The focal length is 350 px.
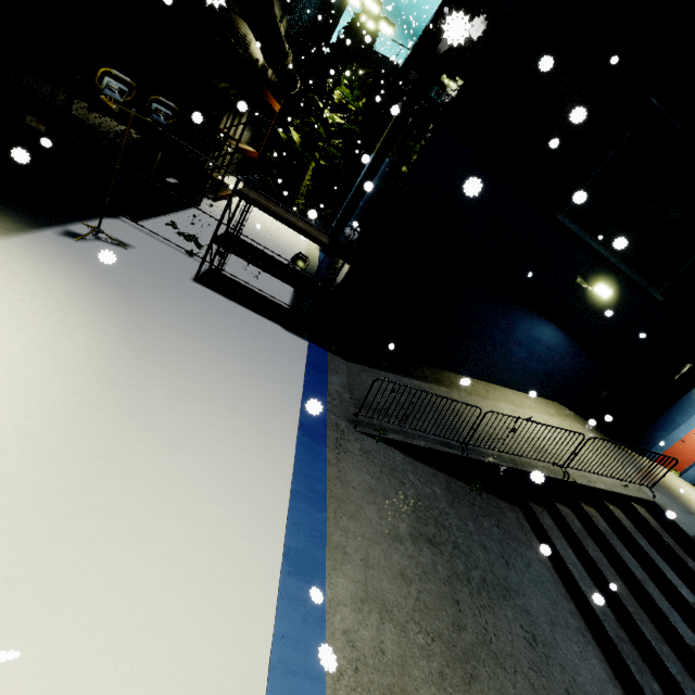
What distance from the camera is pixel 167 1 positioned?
121 inches

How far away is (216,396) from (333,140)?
62.9 feet

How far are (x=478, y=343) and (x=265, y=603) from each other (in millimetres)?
7944

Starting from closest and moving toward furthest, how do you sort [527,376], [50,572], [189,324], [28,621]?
[28,621], [50,572], [189,324], [527,376]

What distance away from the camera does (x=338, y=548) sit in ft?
12.8

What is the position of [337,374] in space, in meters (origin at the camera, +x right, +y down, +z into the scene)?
(-0.22, 0.57, 7.40)

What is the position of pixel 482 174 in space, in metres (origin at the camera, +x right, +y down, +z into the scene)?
(2.92, -3.74, 7.51)

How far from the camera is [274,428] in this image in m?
4.96

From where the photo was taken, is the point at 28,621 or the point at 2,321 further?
the point at 2,321

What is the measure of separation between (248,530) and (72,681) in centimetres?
156

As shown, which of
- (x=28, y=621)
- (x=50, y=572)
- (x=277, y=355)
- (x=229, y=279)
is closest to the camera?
(x=28, y=621)

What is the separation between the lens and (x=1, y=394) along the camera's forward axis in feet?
10.7

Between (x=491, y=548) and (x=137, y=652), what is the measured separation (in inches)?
194

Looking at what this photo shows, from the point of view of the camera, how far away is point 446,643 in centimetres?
370

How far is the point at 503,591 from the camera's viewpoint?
190 inches

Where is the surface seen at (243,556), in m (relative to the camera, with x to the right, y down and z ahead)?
(-0.98, 1.97, 3.28)

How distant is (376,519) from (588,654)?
3.47 metres

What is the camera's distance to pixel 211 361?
5.42 metres

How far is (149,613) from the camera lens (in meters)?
2.57

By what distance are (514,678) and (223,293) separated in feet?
24.6

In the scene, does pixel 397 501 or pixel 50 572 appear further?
pixel 397 501

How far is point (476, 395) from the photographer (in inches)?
350

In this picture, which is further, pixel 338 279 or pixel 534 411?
pixel 534 411
